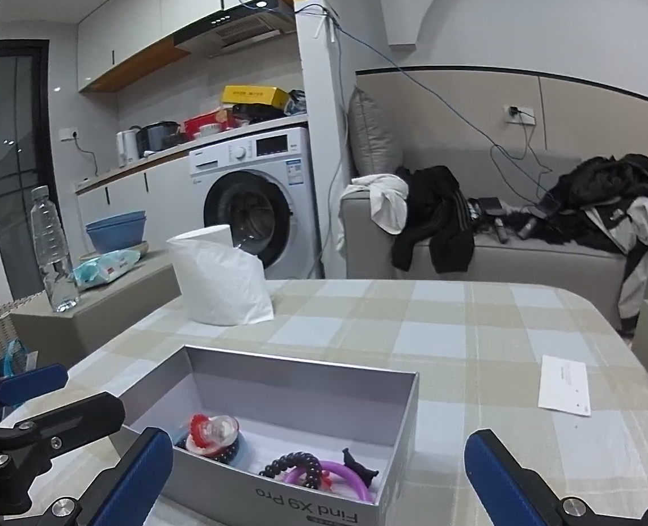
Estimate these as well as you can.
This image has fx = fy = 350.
### How far is the toilet paper roll located at (220,279) from me, looking through this camera? Answer in a sentence.
Its depth is about 45.4 centimetres.

### How far is the white card located at (564,385) from me, looking through this camera? Answer in a sentence.
Its depth is about 24.1 centimetres.

### How far is pixel (219,188) from me, looking through this camera? Answer in a sentence.
Its depth is about 153.1 centimetres.

